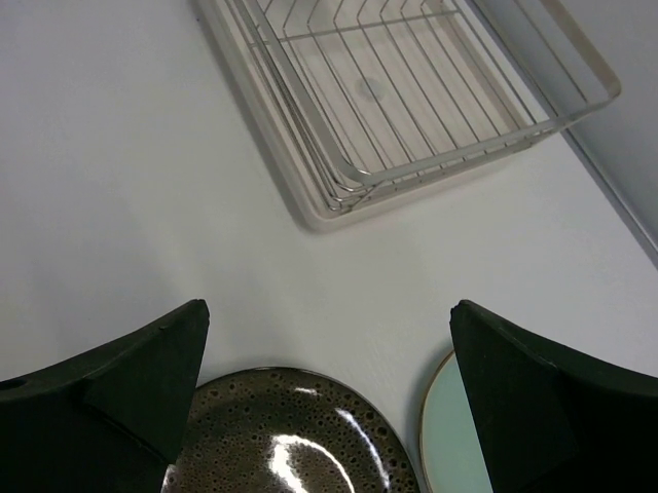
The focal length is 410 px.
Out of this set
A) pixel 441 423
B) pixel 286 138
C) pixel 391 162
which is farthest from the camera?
pixel 391 162

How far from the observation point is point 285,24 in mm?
465

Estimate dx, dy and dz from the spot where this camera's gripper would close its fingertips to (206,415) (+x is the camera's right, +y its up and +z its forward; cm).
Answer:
(-9.7, -10.4, 16.0)

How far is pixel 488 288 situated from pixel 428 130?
0.630ft

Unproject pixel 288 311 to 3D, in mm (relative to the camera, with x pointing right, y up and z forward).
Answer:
(-44, -55, 369)

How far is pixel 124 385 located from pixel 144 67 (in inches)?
17.00

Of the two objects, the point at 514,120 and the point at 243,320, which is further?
the point at 514,120

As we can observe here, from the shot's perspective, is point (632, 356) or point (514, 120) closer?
point (632, 356)

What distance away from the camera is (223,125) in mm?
422

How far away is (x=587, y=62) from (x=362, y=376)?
0.379 meters

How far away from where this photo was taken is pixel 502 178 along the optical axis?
19.29 inches

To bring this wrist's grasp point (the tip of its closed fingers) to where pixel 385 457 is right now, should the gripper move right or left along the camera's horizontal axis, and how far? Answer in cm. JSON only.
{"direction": "right", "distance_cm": 4.2}

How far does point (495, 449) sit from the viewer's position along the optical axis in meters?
0.111

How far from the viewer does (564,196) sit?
0.505 m

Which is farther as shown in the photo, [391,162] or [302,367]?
[391,162]

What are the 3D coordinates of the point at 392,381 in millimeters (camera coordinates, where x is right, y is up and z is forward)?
(51, -119, 369)

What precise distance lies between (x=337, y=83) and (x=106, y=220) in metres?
0.283

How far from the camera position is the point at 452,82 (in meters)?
0.509

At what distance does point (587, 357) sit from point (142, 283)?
340 mm

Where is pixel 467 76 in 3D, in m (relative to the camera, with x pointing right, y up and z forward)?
(0.168, 0.226, 0.518)

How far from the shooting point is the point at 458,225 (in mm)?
450

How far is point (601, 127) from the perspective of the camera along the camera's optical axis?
566 millimetres

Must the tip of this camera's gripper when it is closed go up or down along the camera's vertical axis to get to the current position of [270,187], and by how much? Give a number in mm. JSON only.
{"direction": "up", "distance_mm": 86}

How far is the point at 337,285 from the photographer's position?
0.390 meters

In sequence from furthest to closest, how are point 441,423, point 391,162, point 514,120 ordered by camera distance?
1. point 514,120
2. point 391,162
3. point 441,423

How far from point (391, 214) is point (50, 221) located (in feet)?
1.043

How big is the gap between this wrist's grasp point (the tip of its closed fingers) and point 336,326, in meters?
0.231
